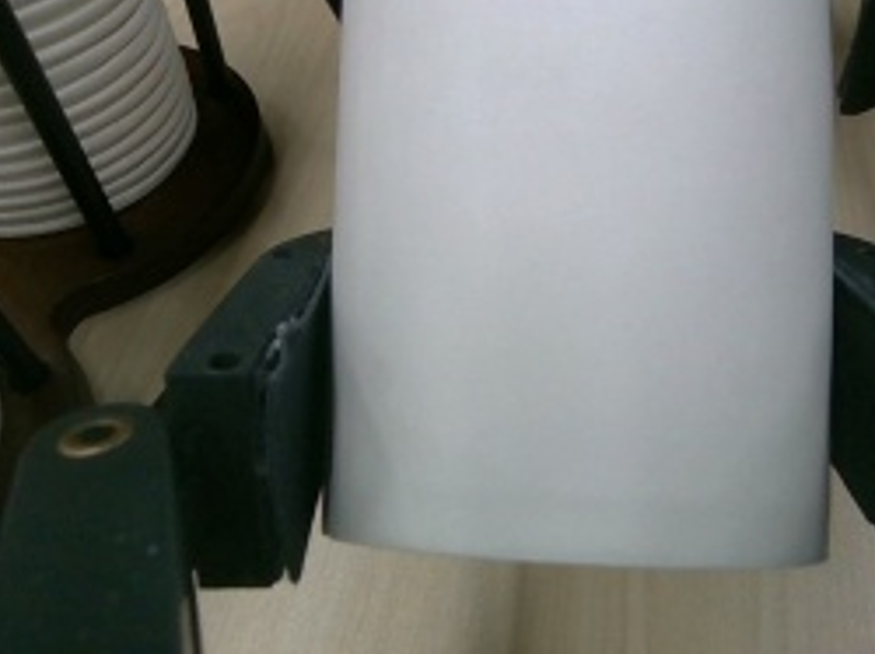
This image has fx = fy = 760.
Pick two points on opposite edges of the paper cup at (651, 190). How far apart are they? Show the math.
Physical span ≈ 5.0 cm
Edge pixels: (338, 186), (831, 193)
Apparent span = sqrt((831 - 338)^2 + (193 - 186)^2) = 493 px
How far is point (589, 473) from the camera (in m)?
0.065
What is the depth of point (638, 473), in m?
0.065
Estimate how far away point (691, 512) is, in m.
0.065
